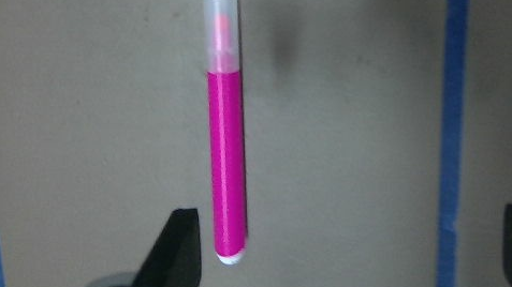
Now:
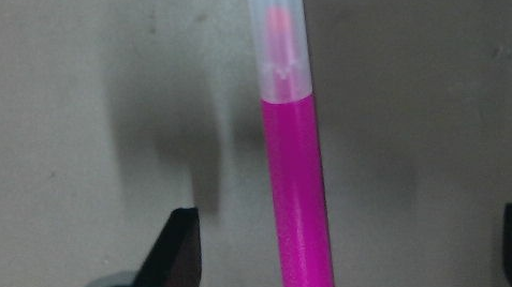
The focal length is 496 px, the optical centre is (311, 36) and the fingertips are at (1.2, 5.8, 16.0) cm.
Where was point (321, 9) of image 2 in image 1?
[252, 19]
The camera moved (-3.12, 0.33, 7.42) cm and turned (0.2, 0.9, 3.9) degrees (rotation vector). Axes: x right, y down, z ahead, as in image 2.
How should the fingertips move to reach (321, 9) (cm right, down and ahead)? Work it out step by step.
Match in image 1: (252, 19)
Lens distortion: small
Corrected for the turn = (252, 19) rotated by (-0.2, -0.9, -3.9) degrees = (243, 25)
Parallax in x = 243 - 321 = -78 px
Pixels from centre = 243 - 311 = -68 px
Depth = (focal length × move right - pixels from centre × move ahead) / parallax = (496 × (-3.12) - (-68) × 7.42) / (-78) = (-1547.52 - (-504.56)) / (-78) = -1042.96 / (-78) = 13.4 cm
Right of the camera = (x - centre x) × depth / focal length = (321 - 311) × 13.4 / 496 = 0.3 cm
Down from the camera = (y - centre y) × depth / focal length = (9 - 36) × 13.4 / 496 = -0.7 cm
From the fingertips = (right, down, depth) - fingertips = (0.3, -0.7, 13.4) - (1.2, 5.8, 16.0) = (-0.9, -6.5, -2.6) cm
Between the fingers? no
